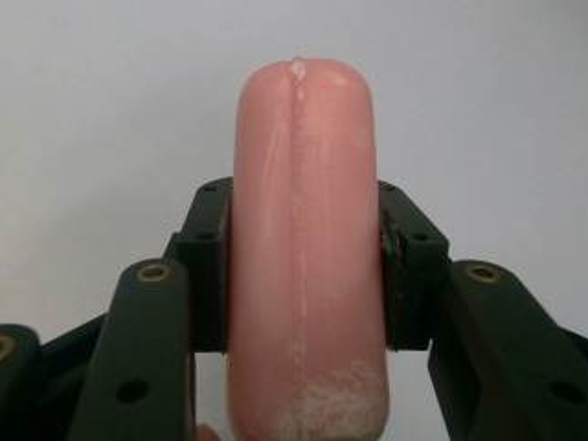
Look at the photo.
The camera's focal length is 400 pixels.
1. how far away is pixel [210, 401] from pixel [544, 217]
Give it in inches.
Estimated: 7.5 in.
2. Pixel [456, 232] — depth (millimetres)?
It's 204 mm away.
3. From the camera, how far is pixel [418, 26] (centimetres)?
The depth is 25.4 cm.
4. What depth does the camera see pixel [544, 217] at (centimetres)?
About 21.6 cm from the camera.
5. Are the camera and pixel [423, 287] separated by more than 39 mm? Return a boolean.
True
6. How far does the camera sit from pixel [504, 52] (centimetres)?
Its depth is about 25.7 cm.
